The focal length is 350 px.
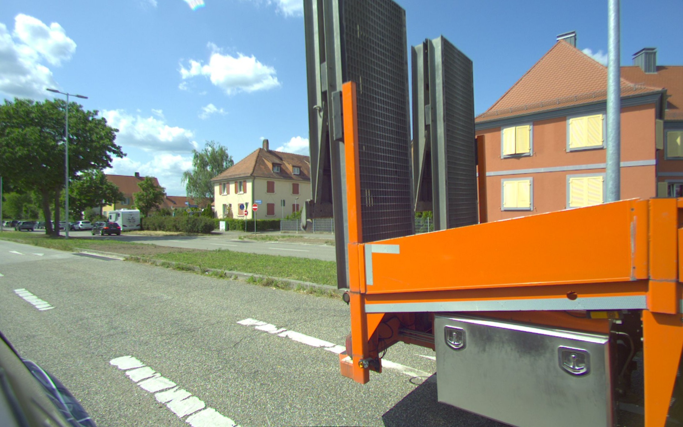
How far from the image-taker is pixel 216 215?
4732 centimetres

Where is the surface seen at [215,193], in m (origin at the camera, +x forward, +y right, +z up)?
(47.33, -16.07, 2.42)

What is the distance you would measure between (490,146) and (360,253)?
1183 centimetres

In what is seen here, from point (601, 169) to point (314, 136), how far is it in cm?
1831

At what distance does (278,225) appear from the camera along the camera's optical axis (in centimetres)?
4116

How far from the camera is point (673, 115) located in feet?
64.8

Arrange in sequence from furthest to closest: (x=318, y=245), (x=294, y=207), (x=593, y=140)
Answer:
(x=294, y=207)
(x=318, y=245)
(x=593, y=140)

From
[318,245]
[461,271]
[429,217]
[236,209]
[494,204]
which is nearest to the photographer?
[494,204]

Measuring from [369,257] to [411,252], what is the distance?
3.58 m

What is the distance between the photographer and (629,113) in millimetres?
15522

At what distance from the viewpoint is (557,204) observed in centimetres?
153

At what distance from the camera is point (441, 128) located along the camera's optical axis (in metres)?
3.54

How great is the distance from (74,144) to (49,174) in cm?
288

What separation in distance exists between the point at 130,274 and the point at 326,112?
9110 mm

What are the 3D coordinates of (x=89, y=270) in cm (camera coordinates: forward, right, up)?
(1075, -748, -170)

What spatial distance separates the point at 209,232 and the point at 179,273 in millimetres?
27090

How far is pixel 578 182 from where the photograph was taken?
16629mm

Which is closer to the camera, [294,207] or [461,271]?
[461,271]

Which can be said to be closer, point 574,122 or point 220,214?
point 574,122

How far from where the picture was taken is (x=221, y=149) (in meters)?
59.4

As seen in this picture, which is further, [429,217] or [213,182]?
[213,182]

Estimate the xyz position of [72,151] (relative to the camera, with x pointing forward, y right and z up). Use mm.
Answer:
(25605, -19012, 4305)

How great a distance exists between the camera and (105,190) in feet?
189
